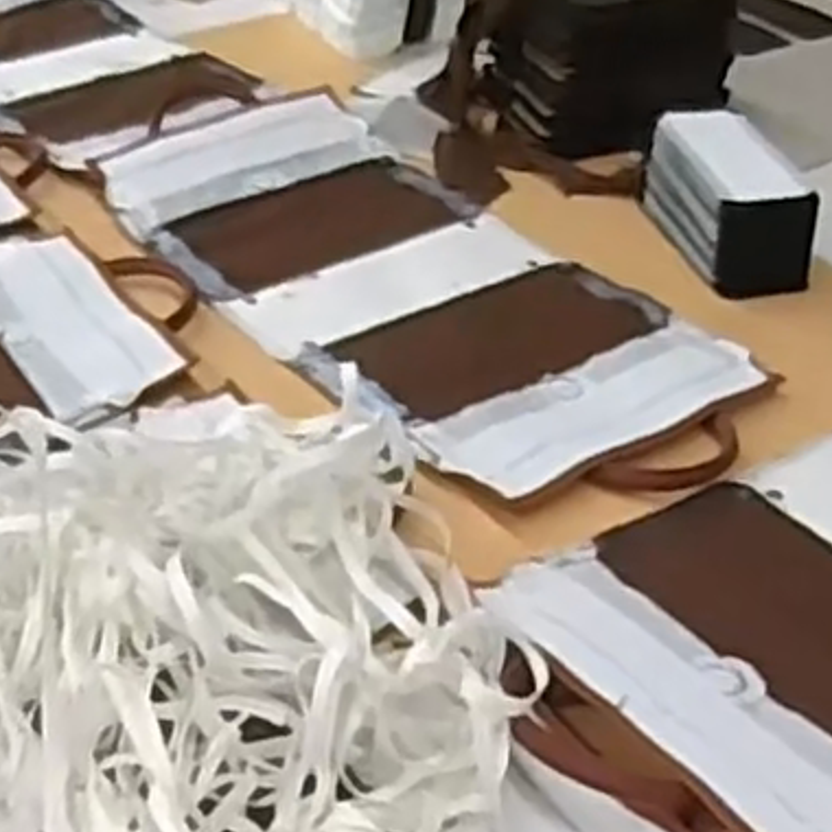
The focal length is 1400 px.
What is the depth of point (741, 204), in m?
1.01
